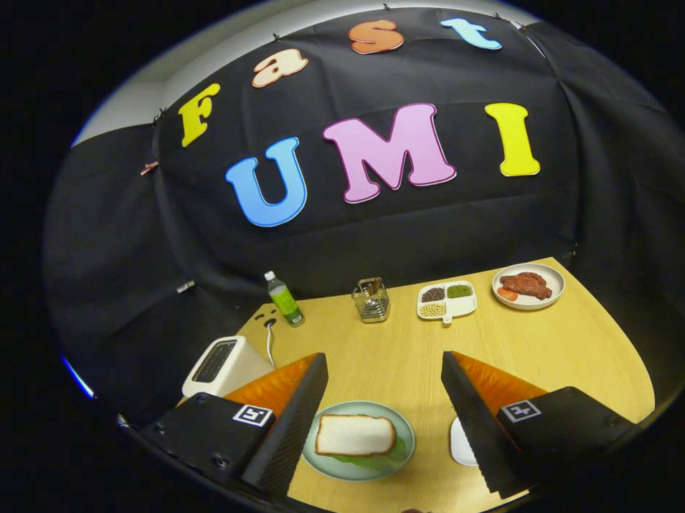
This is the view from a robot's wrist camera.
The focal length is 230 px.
### Which one is more distant from the lens: the spot at pixel column 210, row 190 or the white toaster at column 222, row 365?
The spot at pixel column 210, row 190.

### From this vantage point, how far off is the table at column 567, row 357? No need to be exact.
9 in.

### What distance is the spot at pixel column 364, row 389 from the camera at? No need to be exact.
16 in.

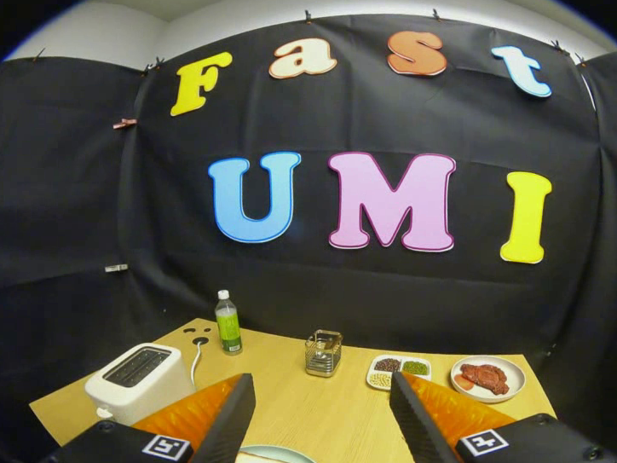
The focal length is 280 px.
### Which one is more distant from the lens: the green-labelled bottle at column 228, row 321 or the white toaster at column 139, row 380?
The green-labelled bottle.

### From this vantage point, how far off is the wooden table at column 318, row 419? No need to be exact.
17 in.

### What distance is the spot at pixel column 156, row 284 from the camera at? No need to be exact.
40 in.

